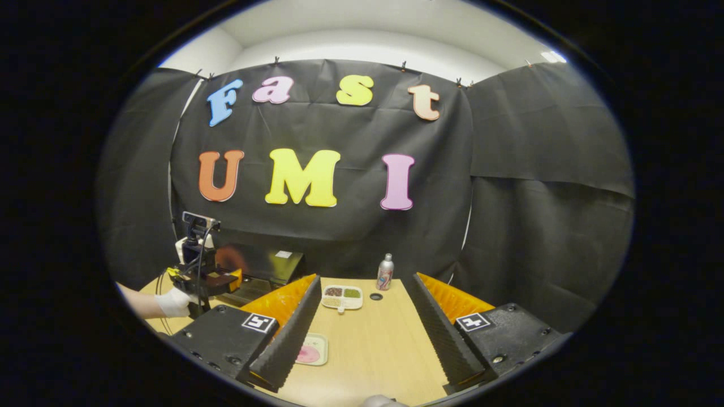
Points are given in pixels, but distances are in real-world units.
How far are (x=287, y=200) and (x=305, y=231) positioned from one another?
196 mm

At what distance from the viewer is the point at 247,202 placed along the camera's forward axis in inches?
32.04

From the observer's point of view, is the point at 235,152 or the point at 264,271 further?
the point at 235,152

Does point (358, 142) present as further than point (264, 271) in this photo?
Yes

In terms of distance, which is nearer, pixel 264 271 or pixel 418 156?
pixel 264 271

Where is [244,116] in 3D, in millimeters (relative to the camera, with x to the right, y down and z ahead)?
(-684, -585, 734)

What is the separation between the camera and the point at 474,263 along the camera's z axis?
0.80 meters

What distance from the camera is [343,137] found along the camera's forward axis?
0.86 meters

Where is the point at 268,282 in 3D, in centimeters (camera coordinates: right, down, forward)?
(-26.9, 24.1, 42.0)

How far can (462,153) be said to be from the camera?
91.8cm

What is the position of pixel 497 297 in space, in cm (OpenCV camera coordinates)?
(62.1, 47.8, 57.4)

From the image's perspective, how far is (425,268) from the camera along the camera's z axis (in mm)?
949

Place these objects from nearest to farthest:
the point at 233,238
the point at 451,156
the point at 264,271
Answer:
the point at 264,271, the point at 233,238, the point at 451,156

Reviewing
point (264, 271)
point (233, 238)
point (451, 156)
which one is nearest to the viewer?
point (264, 271)

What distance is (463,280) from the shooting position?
85.3 cm

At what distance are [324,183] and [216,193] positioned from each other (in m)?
0.66

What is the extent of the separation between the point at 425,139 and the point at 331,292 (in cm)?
96.9

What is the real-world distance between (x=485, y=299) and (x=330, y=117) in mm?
1330

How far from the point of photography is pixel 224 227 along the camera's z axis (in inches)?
31.60

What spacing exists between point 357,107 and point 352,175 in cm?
44.3

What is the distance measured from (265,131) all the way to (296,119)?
182 mm

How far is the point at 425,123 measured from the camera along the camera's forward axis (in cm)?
90.2

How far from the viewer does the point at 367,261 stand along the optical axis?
0.92 meters
